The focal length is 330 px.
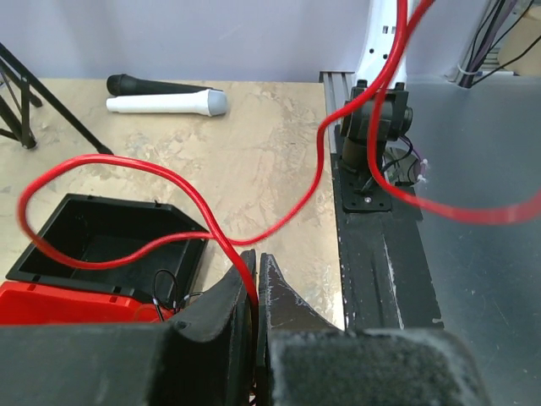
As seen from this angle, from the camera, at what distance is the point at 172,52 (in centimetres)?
70.7

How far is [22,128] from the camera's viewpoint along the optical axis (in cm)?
54.5

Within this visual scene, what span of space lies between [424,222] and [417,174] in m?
0.097

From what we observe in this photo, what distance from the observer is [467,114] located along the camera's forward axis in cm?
62.6

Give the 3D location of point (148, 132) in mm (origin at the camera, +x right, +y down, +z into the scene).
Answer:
(-237, -136, 610)

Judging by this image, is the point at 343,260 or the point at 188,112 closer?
the point at 343,260

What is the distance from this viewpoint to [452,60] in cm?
68.9

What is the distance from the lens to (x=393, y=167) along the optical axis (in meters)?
0.538

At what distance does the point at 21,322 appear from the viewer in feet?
1.151

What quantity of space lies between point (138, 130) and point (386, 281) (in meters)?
0.504

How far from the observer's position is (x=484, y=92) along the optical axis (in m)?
0.672

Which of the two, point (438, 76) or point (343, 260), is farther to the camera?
point (438, 76)

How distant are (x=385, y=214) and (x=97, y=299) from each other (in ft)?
1.240

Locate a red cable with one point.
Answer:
(321,161)

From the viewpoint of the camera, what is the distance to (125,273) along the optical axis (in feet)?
1.397

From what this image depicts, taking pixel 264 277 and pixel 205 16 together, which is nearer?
pixel 264 277

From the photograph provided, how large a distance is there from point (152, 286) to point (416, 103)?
0.580m

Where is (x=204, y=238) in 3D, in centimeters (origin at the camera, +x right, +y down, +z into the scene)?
(-9.1, 4.3, 42.3)
